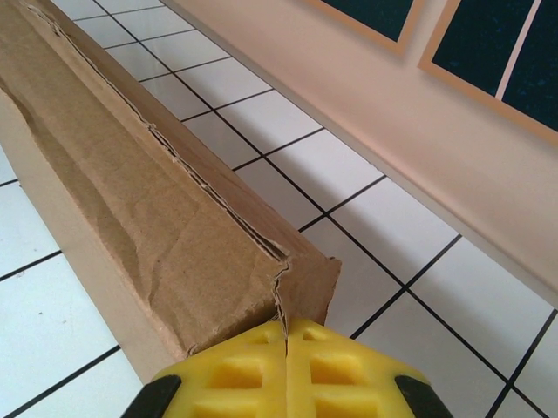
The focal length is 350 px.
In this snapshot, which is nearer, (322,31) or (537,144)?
(537,144)

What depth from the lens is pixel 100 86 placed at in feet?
0.518

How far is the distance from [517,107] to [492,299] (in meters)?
0.169

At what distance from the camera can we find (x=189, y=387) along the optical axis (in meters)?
0.060

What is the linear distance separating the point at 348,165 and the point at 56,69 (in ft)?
0.960

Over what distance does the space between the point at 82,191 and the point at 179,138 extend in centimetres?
4.2

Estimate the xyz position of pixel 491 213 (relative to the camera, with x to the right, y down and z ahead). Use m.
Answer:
(0.219, 0.001, 0.352)

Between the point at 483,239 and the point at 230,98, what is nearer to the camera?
the point at 483,239

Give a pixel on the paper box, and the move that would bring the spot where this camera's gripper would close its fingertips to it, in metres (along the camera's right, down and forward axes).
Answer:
(131, 174), offset (-0.058, -0.049, 0.037)

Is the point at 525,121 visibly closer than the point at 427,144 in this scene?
Yes

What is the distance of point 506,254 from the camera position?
339 mm

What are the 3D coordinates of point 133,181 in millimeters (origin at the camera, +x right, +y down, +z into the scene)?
(-54, -12, 128)

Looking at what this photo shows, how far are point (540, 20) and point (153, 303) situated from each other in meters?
0.334

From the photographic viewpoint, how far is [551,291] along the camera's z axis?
0.317 meters

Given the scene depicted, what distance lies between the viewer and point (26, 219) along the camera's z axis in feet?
0.965

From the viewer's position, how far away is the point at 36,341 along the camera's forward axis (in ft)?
0.773

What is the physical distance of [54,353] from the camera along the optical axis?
23.2 cm

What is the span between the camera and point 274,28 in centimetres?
47.6
